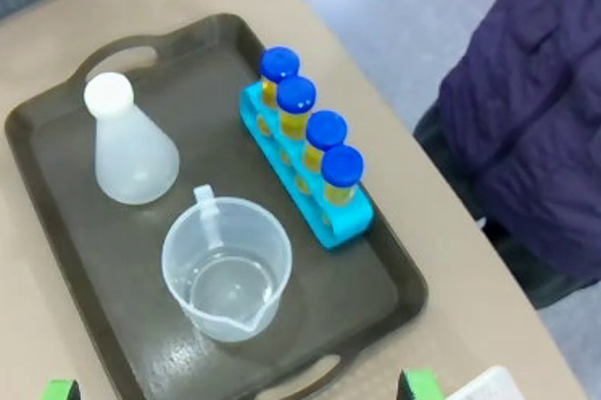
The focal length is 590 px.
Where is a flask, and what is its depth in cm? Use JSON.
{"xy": [128, 145], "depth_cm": 49.6}
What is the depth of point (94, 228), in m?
0.564
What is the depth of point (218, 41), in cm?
64.2
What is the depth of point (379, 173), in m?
0.579
